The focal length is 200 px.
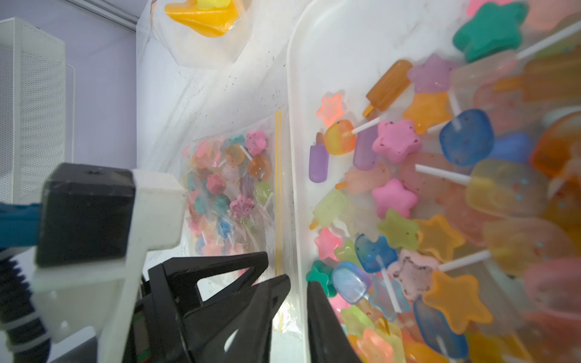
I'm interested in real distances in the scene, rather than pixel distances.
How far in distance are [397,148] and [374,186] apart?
0.028 m

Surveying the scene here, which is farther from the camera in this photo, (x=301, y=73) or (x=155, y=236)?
(x=301, y=73)

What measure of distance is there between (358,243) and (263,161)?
0.111 m

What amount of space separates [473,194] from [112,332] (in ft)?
0.523

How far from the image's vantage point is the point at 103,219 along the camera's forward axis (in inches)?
3.05

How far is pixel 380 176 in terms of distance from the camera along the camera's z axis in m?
0.123

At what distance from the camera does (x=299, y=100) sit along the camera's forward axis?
0.169 m

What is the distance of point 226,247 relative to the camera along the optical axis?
0.748 ft

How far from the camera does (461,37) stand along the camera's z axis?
9.5cm

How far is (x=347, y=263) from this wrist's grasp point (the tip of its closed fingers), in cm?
5.3

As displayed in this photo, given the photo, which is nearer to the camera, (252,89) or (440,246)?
(440,246)

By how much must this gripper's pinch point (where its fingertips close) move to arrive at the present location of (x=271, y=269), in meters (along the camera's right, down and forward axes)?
(-0.015, 0.033, 0.101)

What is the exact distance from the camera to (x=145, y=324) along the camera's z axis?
110 mm

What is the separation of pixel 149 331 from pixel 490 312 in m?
0.155

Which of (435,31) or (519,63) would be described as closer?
(519,63)

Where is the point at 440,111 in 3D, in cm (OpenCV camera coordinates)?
(7.8, -3.1, 10.3)

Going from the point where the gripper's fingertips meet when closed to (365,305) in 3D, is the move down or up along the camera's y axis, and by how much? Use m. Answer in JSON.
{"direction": "down", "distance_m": 0.020}

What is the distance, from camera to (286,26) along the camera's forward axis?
18.5 cm

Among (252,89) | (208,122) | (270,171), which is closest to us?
(270,171)

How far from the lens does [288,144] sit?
0.603 feet

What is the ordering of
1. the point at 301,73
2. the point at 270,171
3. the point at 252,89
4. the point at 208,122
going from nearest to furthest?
the point at 301,73 < the point at 270,171 < the point at 252,89 < the point at 208,122

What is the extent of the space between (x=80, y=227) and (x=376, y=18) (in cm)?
18.2

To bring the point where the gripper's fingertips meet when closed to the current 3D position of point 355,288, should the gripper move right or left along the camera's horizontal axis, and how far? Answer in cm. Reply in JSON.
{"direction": "right", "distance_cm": 4.2}

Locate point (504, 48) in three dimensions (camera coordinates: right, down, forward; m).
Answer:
(0.092, -0.051, 0.086)

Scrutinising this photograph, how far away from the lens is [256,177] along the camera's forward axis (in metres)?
0.207

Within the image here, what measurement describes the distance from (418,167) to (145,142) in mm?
565

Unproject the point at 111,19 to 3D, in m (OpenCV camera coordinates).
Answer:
(-0.456, -0.383, 0.530)
